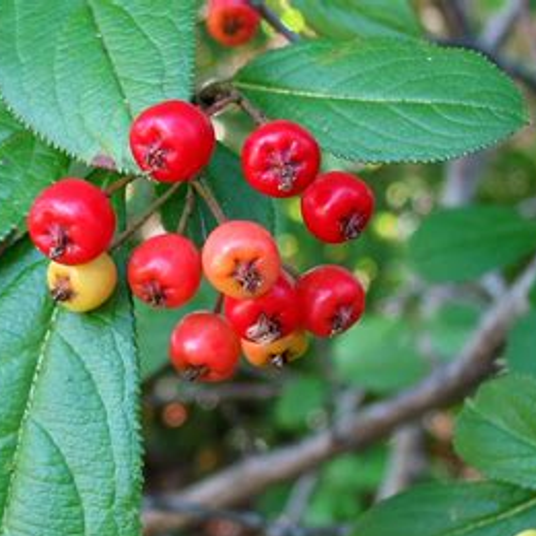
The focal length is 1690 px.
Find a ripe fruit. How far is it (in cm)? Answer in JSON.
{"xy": [71, 221], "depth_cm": 14.6}
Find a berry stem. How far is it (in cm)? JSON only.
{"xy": [145, 217], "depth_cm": 15.5}
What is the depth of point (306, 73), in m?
0.157
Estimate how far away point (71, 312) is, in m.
0.157
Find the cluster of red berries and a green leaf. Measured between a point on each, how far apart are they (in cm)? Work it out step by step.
Cluster of red berries: at (227, 250), depth ~ 14.9 cm
Green leaf: at (386, 97), depth ~ 15.3 cm
Gap across the image ~ 2.0 cm
Depth gap = 15.3 - 14.9 = 0.4 cm
Straight-line distance = sqrt(gap across the image**2 + depth gap**2) = sqrt(2.0**2 + 0.4**2) = 2.0 cm
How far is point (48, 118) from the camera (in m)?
0.147
